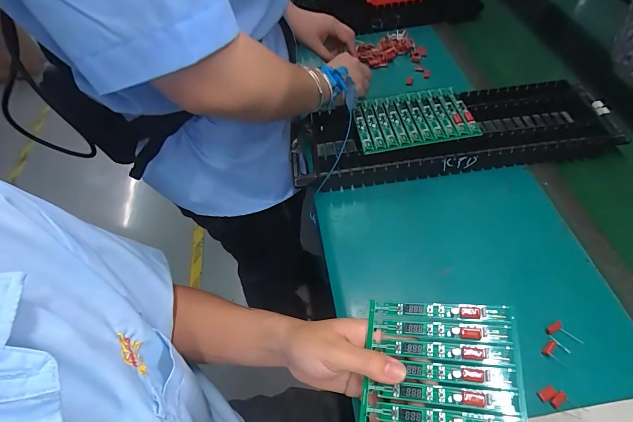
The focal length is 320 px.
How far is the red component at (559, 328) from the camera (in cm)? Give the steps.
Endpoints: (555, 320), (581, 344)
True size ~ 3.6 cm
Apparent size = sqrt((581 - 555)**2 + (344 - 320)**2) = 35 px
Distance from the camera = focal length * true size / apparent size = 320 * 3.6 / 35 = 32.9 cm
